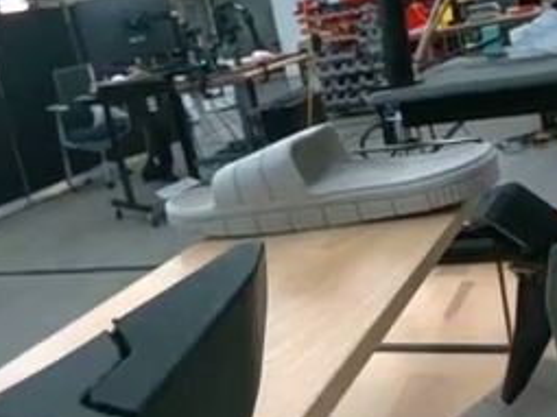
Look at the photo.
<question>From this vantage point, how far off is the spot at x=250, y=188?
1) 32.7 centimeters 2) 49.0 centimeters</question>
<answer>2) 49.0 centimeters</answer>
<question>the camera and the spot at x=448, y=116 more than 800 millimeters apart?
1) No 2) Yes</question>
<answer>2) Yes</answer>
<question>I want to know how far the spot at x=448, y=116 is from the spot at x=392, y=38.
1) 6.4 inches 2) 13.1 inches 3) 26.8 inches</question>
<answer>1) 6.4 inches</answer>
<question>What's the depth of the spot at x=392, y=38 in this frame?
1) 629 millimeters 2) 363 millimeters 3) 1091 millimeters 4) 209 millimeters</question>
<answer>3) 1091 millimeters</answer>
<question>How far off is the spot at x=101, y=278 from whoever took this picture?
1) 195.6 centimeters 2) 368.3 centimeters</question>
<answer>2) 368.3 centimeters</answer>
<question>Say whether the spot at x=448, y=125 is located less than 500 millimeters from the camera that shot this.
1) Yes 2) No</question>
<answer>2) No</answer>
